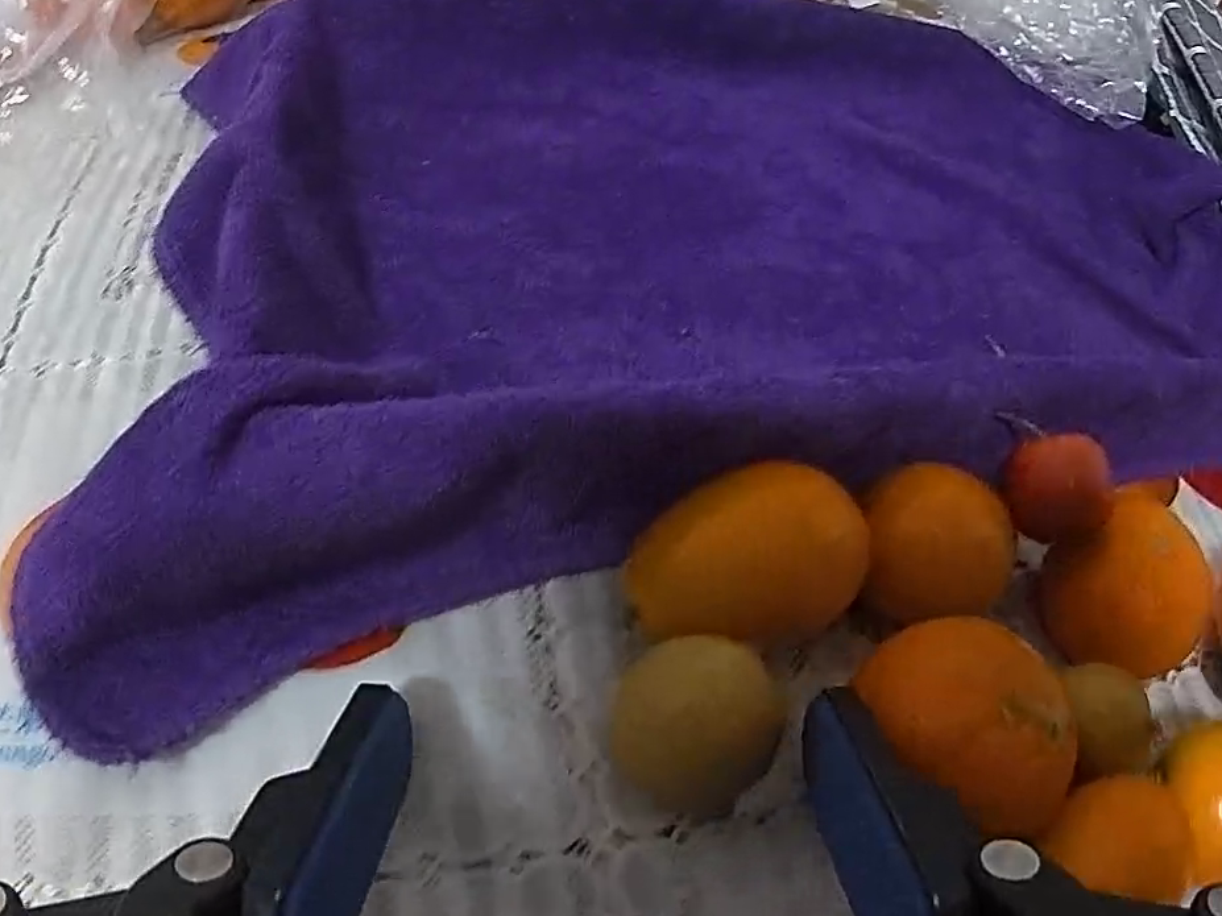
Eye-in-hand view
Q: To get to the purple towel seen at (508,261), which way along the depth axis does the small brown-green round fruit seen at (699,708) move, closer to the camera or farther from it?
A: Farther.
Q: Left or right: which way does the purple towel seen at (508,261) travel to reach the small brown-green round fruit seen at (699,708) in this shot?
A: Right.
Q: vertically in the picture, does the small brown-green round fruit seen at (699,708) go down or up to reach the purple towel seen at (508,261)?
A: Up.
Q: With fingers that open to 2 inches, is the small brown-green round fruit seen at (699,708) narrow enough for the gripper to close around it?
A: Yep.
